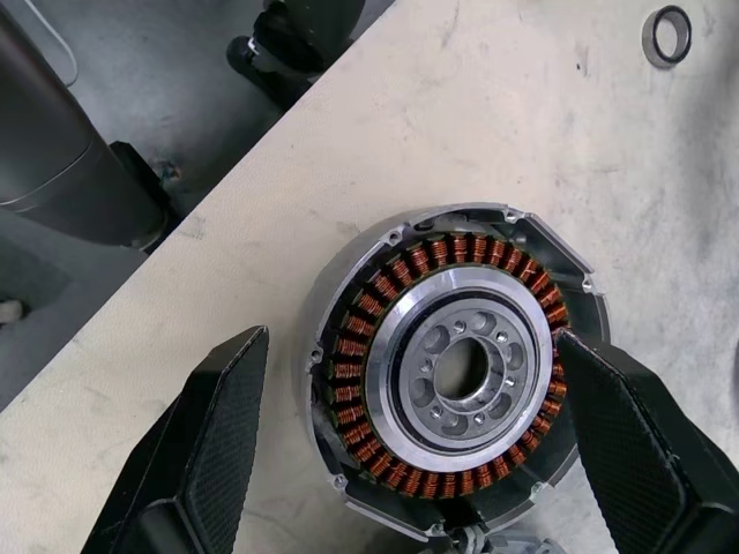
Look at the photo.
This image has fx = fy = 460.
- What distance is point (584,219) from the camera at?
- Approximately 16.5 centimeters.
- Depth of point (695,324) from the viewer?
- Approximately 18.4 centimeters.
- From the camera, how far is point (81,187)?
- Approximately 31.2 centimeters.
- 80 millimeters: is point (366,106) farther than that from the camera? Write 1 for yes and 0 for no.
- 1
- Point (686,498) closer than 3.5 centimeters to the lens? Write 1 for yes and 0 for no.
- 0
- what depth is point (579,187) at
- Approximately 16.4 centimeters.
